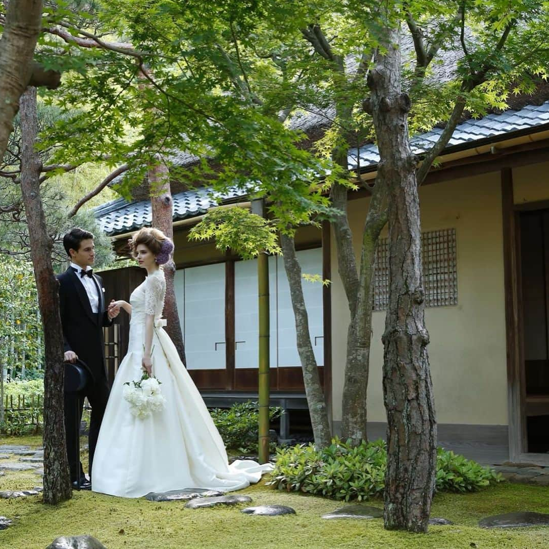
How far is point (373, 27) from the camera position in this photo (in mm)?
4051

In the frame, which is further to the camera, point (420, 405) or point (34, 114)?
point (34, 114)

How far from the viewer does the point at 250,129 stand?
151 inches

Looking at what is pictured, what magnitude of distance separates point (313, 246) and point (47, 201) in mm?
3430

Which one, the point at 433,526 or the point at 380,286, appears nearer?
the point at 433,526

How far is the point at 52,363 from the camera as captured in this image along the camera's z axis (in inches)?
207

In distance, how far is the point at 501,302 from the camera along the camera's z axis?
7.58m

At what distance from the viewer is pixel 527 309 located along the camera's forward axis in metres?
10.2

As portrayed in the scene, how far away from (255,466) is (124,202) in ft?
27.1

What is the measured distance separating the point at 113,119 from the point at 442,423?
16.4ft

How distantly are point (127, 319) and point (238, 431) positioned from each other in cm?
336

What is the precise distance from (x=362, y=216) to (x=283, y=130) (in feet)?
16.1

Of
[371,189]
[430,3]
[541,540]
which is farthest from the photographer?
[371,189]

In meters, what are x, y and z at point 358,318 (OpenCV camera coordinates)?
(0.68, 0.36, 6.20)

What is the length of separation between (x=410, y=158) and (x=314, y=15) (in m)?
1.08

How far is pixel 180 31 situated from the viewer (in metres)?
4.48

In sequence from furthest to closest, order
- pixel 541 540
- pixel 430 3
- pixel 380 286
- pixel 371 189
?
pixel 380 286
pixel 371 189
pixel 430 3
pixel 541 540

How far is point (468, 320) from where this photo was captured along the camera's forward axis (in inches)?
308

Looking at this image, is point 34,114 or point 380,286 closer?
point 34,114

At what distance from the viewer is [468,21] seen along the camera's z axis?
6274 millimetres

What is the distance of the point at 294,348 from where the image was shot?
398 inches

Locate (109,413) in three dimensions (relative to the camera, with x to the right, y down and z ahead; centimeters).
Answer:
(-130, 110, 606)

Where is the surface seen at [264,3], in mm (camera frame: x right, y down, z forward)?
(-58, -1489, 4203)
